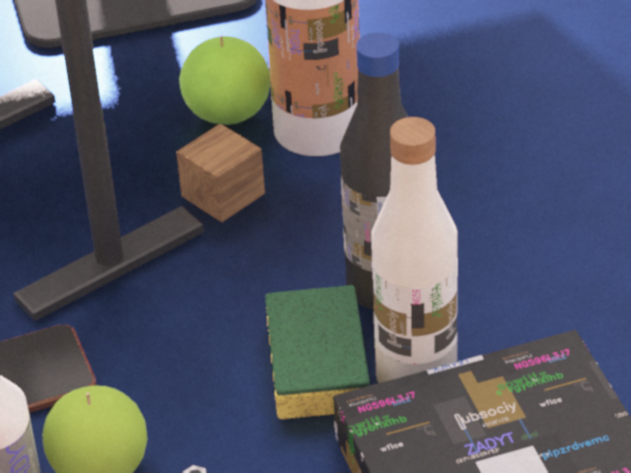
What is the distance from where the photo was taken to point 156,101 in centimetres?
178.8

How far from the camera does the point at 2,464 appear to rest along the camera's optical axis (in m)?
1.392

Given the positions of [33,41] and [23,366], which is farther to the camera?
[33,41]

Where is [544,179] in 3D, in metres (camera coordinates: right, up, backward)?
(0.188, 0.047, -1.686)

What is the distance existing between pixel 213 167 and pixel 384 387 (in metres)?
0.280

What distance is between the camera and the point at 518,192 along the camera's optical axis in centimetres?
167.6

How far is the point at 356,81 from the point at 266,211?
13.3cm

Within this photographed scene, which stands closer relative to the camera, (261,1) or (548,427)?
(548,427)

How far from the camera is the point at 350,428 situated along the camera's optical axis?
142.7 centimetres

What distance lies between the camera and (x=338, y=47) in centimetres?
165.5

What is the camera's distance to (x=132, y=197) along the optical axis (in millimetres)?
1693

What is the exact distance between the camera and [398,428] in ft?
4.676

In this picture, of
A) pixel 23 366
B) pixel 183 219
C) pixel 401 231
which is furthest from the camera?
pixel 183 219

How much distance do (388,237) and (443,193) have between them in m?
0.273

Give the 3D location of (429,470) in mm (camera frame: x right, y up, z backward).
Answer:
(77, -159, -1395)

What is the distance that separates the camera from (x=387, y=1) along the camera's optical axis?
1884 millimetres

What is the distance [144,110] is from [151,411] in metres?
0.360

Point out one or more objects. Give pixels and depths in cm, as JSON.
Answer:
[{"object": "sponge", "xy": [315, 349], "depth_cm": 150.7}, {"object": "cube", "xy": [221, 172], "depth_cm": 163.5}]
